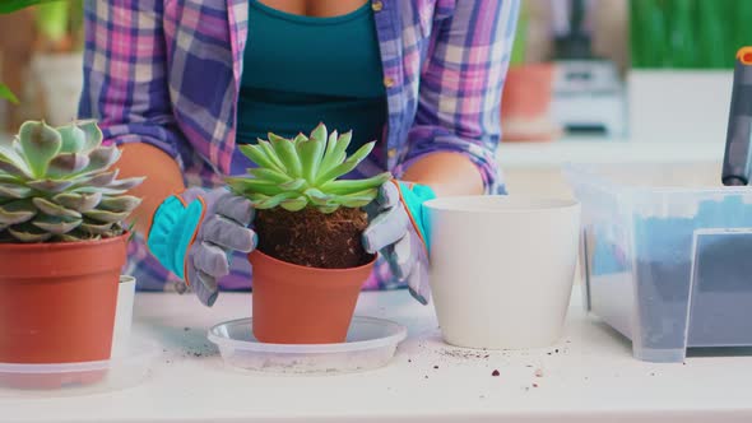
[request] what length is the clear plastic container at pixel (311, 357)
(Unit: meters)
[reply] 0.16 m.
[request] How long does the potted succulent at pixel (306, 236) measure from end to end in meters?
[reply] 0.18 m.
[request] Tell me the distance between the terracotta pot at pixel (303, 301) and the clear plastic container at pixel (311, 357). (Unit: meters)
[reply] 0.05 m.
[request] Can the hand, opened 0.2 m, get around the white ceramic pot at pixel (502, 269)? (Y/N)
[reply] Y.
